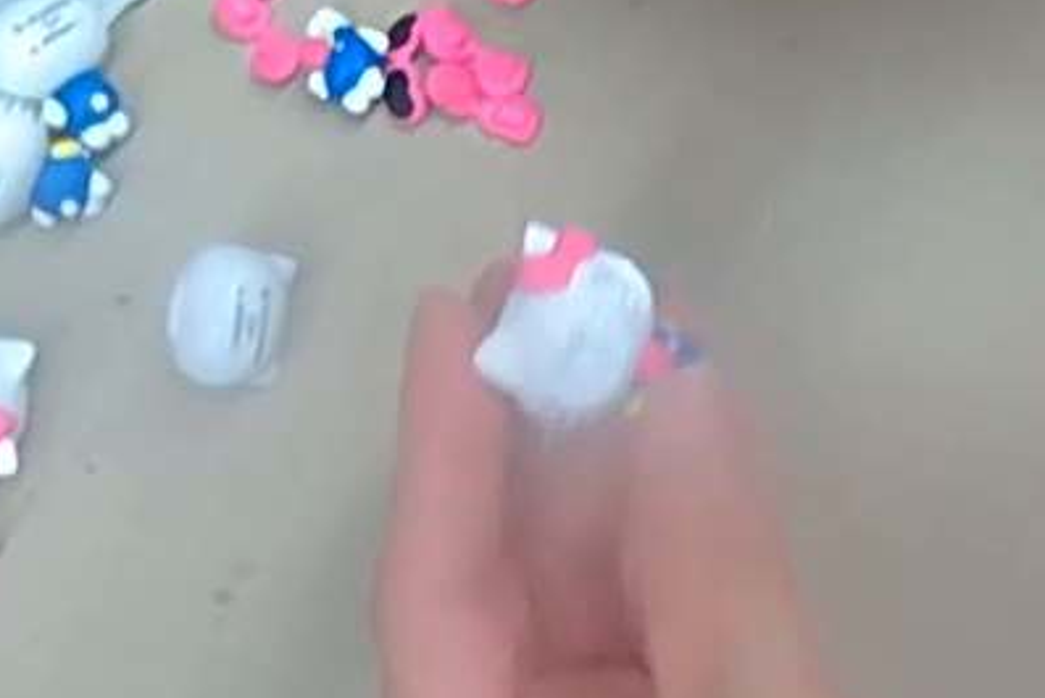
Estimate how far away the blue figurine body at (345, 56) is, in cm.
32.5
